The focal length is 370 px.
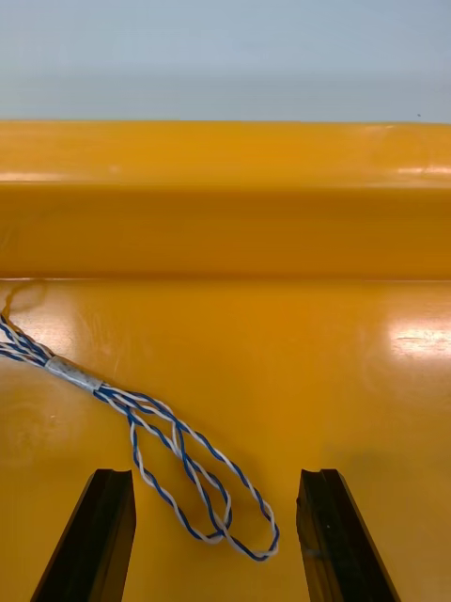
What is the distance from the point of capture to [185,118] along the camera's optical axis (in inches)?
6.00

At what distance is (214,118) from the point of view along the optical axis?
153 mm

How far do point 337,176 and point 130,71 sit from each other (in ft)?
0.393

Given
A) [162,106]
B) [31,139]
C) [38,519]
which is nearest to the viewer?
[31,139]

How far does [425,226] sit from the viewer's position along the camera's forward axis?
9.7 centimetres

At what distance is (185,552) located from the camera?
0.122m

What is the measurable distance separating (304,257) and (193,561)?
0.348ft

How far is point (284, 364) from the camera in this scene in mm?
132

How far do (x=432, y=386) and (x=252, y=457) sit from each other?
69mm

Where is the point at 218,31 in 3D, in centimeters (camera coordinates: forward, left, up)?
(16.0, 0.0, 11.7)

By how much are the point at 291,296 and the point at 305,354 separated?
2.1cm

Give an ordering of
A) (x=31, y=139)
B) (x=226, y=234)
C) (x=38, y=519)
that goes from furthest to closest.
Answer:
1. (x=38, y=519)
2. (x=226, y=234)
3. (x=31, y=139)

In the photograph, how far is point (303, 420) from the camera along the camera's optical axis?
12.9 cm

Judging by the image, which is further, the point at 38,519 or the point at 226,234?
the point at 38,519

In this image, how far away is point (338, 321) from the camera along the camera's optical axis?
0.135 meters

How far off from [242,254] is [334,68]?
0.342 feet

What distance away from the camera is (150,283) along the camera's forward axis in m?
0.135

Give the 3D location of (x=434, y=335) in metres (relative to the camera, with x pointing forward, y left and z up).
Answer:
(0.135, -0.079, -0.013)

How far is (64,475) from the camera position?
125 mm

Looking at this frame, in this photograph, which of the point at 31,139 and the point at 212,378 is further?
the point at 212,378

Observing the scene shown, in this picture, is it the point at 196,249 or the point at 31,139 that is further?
the point at 196,249

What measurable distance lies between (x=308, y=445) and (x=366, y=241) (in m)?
0.071

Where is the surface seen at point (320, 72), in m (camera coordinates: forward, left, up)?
(0.157, -0.044, 0.097)
